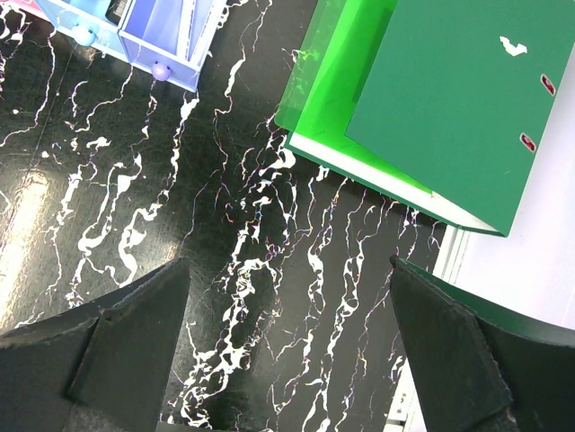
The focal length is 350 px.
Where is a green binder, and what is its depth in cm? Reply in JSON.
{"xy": [442, 89], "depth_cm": 36.2}
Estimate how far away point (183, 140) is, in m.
0.402
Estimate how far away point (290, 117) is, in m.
0.432
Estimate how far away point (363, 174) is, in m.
0.460
